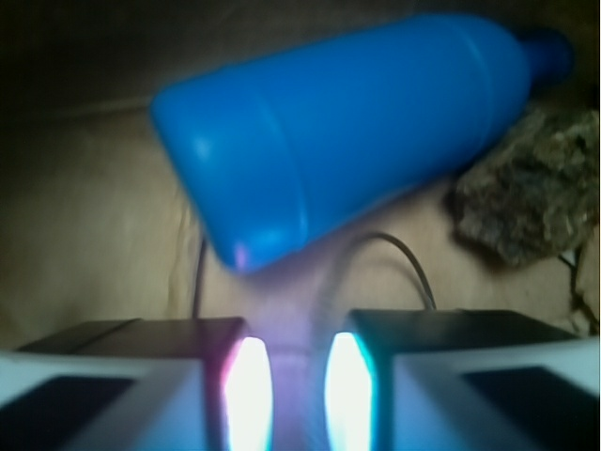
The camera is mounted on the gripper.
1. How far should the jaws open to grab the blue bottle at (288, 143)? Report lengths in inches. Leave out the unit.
1.2
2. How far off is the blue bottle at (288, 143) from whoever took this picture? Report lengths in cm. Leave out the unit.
4.5
